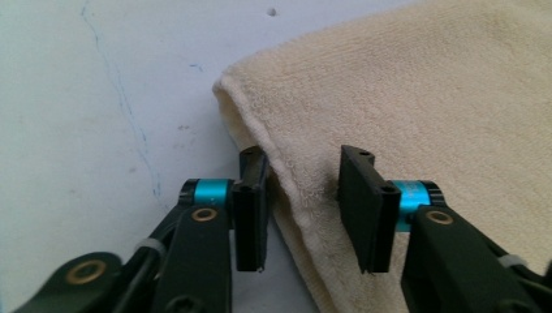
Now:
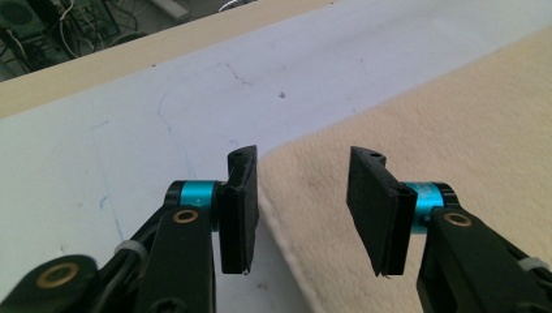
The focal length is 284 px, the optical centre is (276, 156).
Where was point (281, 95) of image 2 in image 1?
[272, 13]
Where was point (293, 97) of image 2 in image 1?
[286, 15]
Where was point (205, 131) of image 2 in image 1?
[153, 47]
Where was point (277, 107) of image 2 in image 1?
[265, 27]
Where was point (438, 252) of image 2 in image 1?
on the gripper
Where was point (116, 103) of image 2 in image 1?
out of view
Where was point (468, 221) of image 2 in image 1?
on the gripper
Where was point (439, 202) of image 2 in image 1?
on the gripper
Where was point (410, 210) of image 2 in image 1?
on the gripper
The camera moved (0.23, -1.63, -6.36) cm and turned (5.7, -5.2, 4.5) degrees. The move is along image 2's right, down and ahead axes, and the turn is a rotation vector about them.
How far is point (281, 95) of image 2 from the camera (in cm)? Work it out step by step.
In image 1: (272, 13)
Lens distortion: small
Without the rotation = (272, 13) rotated by (-5.7, 5.2, -4.5) degrees = (288, 46)
Shift in y = 46 - 95 = -49 px
Pixels from centre = 46 - 156 = -110 px
Depth = (focal length * move down - pixels from centre * move ahead) / shift = (284 * (-1.63) - (-110) * (-6.36)) / (-49) = (-462.92 - 699.6) / (-49) = -1162.52 / (-49) = 23.7 cm
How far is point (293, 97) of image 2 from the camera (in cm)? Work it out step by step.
In image 1: (286, 15)
Lens distortion: small
Without the rotation = (286, 15) rotated by (-5.7, 5.2, -4.5) degrees = (301, 47)
Shift in y = 47 - 97 = -50 px
Pixels from centre = 47 - 156 = -109 px
Depth = (focal length * move down - pixels from centre * move ahead) / shift = (284 * (-1.63) - (-109) * (-6.36)) / (-50) = (-462.92 - 693.24) / (-50) = -1156.16 / (-50) = 23.1 cm
